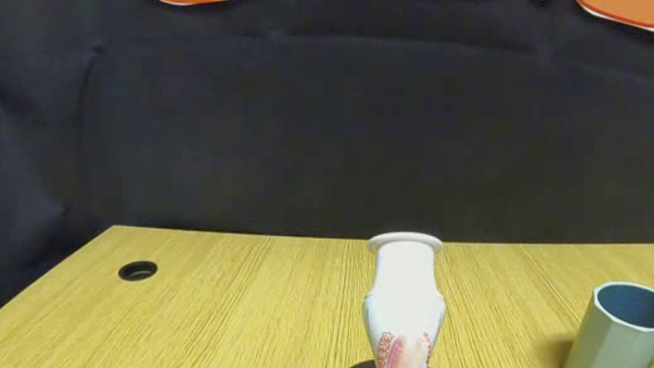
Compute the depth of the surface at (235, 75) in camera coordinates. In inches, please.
It's about 21.7 in away.
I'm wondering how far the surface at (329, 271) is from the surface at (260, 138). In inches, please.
I get 9.3 in.
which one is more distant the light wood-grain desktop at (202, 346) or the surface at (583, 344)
That's the light wood-grain desktop at (202, 346).
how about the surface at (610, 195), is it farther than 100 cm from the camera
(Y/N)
N
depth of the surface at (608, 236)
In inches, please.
About 21.8 in from the camera.
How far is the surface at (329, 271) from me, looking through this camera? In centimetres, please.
Its depth is about 53.9 cm.
